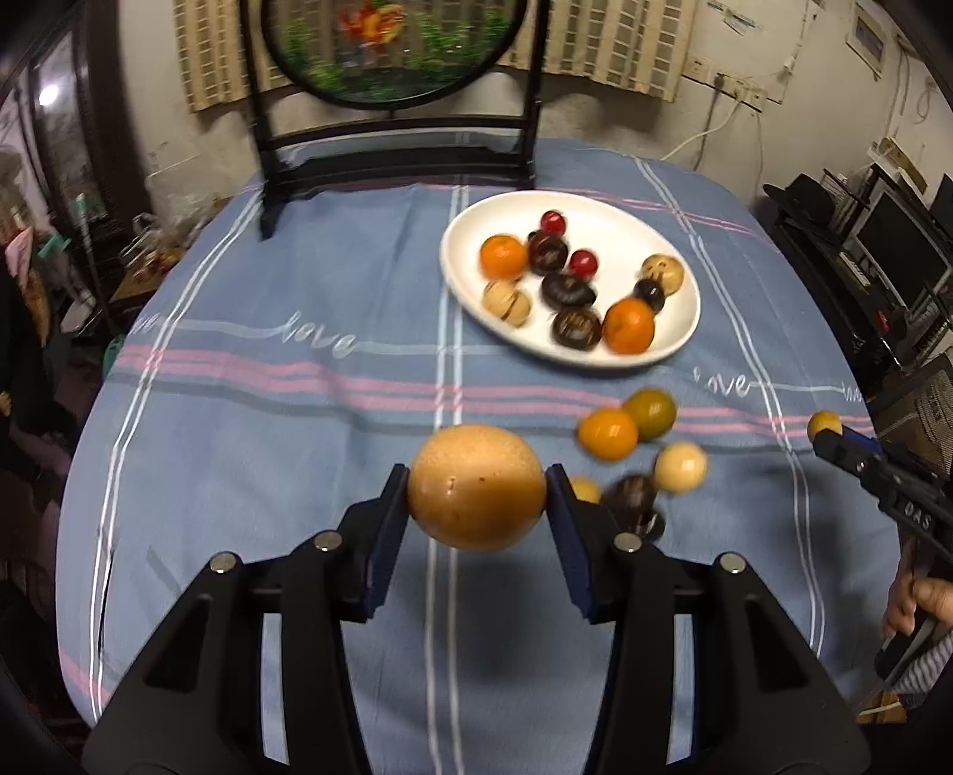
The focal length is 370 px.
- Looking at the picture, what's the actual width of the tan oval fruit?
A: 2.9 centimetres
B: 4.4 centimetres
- B
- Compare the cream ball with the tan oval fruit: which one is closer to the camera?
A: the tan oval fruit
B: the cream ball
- A
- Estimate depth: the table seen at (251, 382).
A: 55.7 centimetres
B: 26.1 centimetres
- B
